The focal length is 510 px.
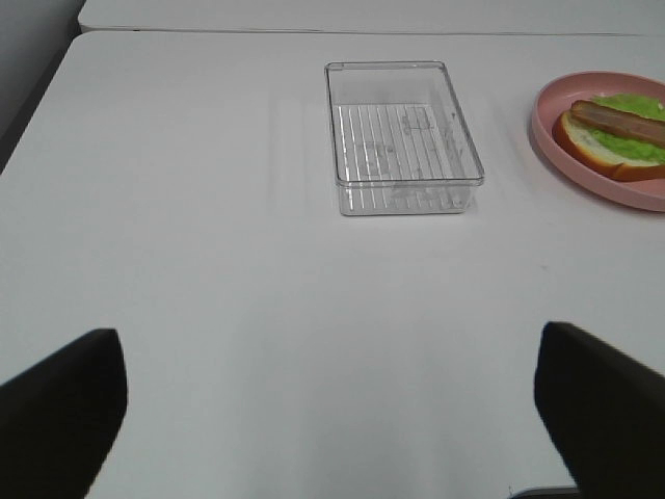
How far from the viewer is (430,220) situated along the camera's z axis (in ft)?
1.57

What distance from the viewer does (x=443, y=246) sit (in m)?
0.46

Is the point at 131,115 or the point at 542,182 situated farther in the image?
the point at 131,115

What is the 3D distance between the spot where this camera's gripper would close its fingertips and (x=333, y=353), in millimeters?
276

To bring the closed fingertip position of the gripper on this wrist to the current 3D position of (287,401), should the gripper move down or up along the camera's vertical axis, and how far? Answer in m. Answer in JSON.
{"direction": "down", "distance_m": 0.092}

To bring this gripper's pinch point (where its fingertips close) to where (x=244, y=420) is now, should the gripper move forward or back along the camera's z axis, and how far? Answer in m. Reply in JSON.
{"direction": "forward", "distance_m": 0.234}

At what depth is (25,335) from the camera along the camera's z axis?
39.2 cm

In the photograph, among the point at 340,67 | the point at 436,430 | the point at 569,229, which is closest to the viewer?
the point at 436,430

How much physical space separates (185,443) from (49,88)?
1.480ft

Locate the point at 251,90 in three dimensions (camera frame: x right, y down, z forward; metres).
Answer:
(-0.092, -0.159, 0.602)

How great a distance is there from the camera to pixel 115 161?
1.698 feet

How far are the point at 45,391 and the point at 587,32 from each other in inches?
31.17

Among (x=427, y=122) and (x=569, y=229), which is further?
(x=427, y=122)

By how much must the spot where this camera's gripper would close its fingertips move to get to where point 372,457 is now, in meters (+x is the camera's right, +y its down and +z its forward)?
(0.028, 0.121, 0.220)

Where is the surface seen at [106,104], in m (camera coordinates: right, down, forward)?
(-0.250, -0.136, 0.577)

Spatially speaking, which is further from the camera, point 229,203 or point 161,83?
point 161,83

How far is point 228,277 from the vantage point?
43.2cm

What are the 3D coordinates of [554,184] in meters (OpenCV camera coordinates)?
(0.224, -0.042, 0.516)

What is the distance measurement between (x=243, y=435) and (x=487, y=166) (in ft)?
1.15

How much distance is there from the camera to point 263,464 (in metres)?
0.34

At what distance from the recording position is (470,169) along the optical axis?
0.48 m

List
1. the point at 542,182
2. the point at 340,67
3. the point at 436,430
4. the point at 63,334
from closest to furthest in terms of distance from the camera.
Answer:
the point at 436,430
the point at 63,334
the point at 542,182
the point at 340,67

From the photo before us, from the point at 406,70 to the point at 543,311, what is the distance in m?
0.30

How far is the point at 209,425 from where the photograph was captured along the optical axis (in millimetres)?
352

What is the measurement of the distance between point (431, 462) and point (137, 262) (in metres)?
0.28

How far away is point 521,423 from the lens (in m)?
0.36

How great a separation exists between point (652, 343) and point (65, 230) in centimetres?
49.6
